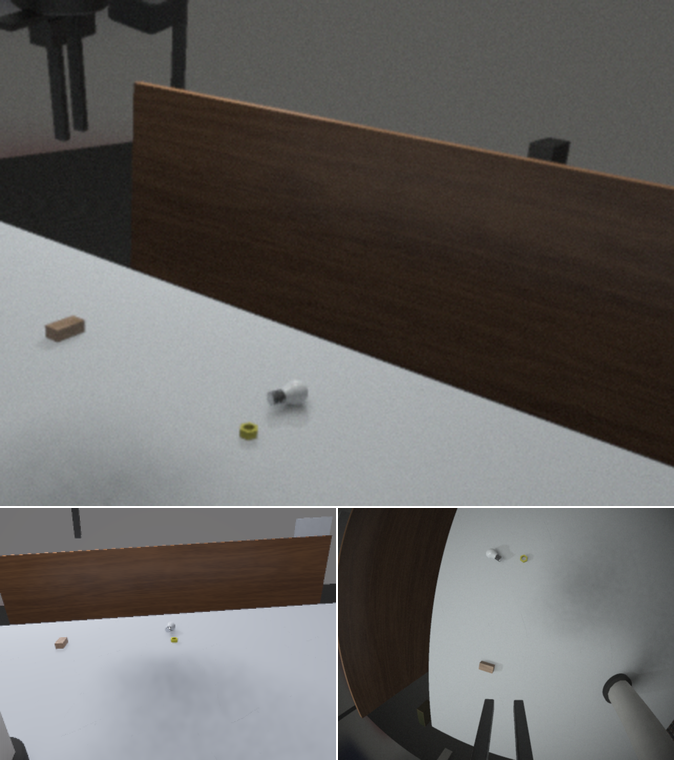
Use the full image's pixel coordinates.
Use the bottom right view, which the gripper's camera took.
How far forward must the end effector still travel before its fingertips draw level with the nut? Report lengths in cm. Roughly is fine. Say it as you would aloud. twenty-two centimetres
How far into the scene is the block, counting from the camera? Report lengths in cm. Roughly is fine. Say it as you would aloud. thirty-eight centimetres
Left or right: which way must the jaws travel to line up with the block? left
